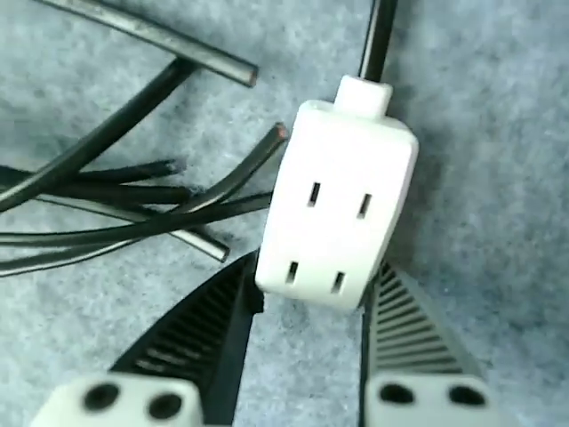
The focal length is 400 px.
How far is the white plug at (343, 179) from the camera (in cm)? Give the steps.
Real size ≈ 5.8 cm
Edges: (309, 301), (371, 81)
Size in the image = √((371 − 309)² + (301 − 81)²) = 229 px
Depth = focal length × real size ÷ size in the image = 400 × 5.8 ÷ 229 = 10.1 cm
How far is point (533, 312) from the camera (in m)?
0.127
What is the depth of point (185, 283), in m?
0.139
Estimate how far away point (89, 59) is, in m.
0.114
